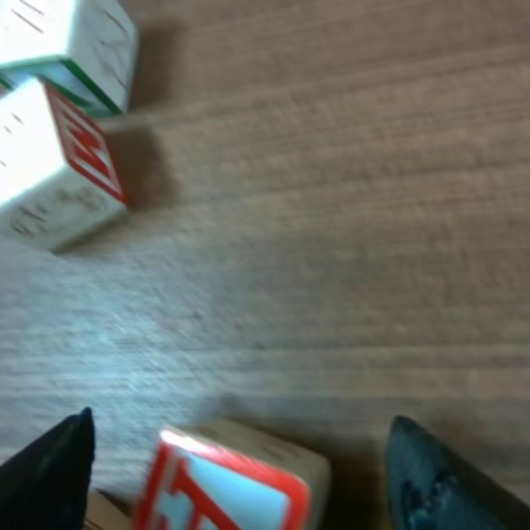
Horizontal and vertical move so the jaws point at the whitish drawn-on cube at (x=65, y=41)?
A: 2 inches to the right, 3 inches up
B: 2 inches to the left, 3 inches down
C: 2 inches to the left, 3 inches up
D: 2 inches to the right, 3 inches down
C
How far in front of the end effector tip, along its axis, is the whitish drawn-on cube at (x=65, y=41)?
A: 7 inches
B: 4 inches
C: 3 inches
C
